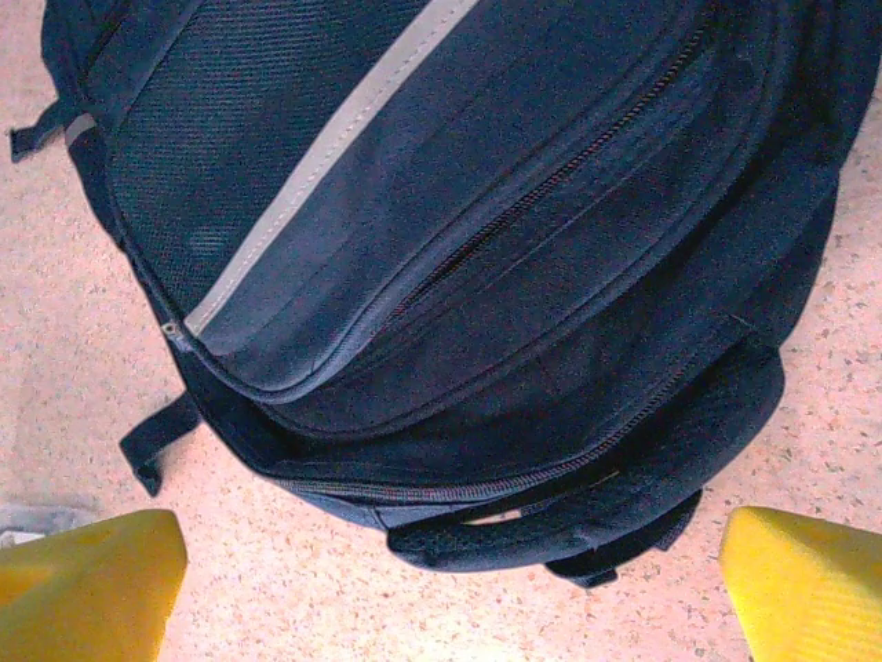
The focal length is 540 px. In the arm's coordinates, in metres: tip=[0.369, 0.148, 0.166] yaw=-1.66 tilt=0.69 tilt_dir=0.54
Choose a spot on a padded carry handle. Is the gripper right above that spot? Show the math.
Padded carry handle: at (551, 531)
Where the gripper would land: (565, 468)
Offset right in the picture: about -0.009 m
Offset up in the picture: about -0.023 m
Picture right, in the arm's axes = (cos(yaw), sin(yaw)) = (cos(-1.66), sin(-1.66)) = (-0.089, -0.996)
Picture up, in the arm's axes = (-sin(yaw), cos(yaw)) = (0.996, -0.089)
Move = offset right * picture right + offset up * picture up = -0.009 * (-0.089, -0.996) + (-0.023) * (0.996, -0.089) = (-0.022, 0.011) m
Target = tip + move = (0.369, 0.148) + (-0.022, 0.011) = (0.347, 0.159) m
Length of the move = sqrt((-0.022)^2 + 0.011^2) = 0.025 m
Lined up (within 0.02 m)? 0.025 >= 0.02, so no
